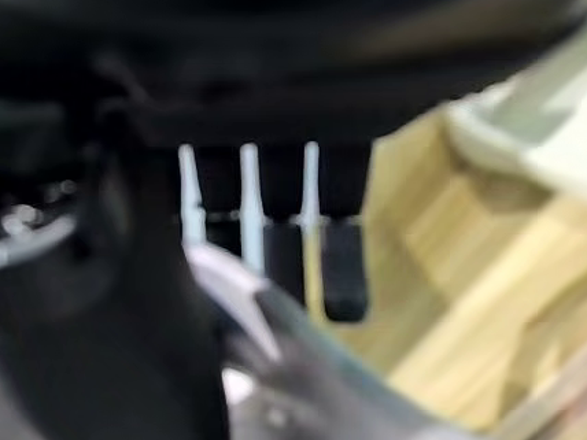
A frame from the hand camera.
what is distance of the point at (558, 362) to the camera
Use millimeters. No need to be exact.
175mm
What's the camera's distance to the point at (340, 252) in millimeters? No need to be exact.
145mm
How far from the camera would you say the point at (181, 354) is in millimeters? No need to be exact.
65mm
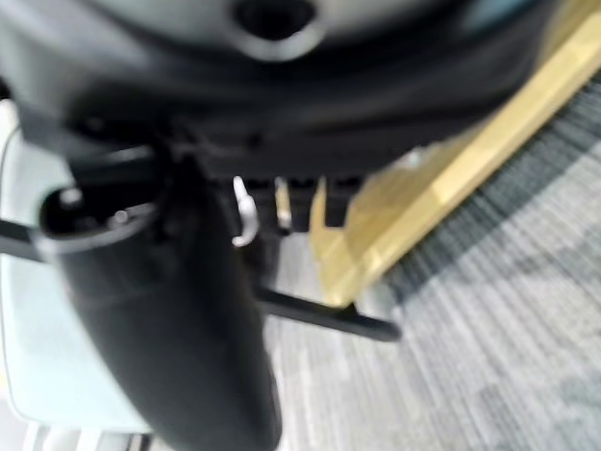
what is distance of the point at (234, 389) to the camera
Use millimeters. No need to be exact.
66mm
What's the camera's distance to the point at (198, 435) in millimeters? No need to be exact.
68mm
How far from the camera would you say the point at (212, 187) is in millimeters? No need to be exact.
65mm
